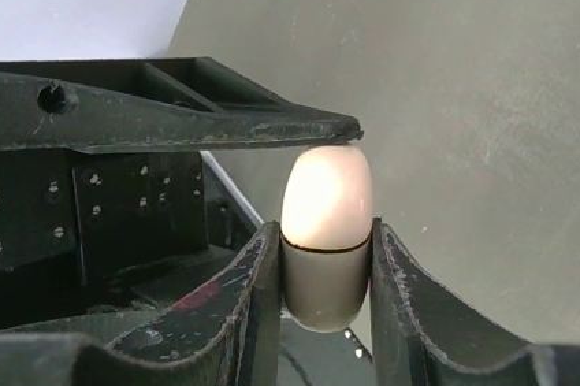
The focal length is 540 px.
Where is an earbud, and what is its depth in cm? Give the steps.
Position in the image: (326, 223)
Opposite edges: (326, 147), (326, 331)
Apparent size = 331 - 147 = 184 px
Real size ≈ 4.6 cm
Depth = focal length * real size / apparent size = 540 * 4.6 / 184 = 13.5 cm
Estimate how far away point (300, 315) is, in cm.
13.2
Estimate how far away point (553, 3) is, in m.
0.328
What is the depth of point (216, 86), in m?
0.189
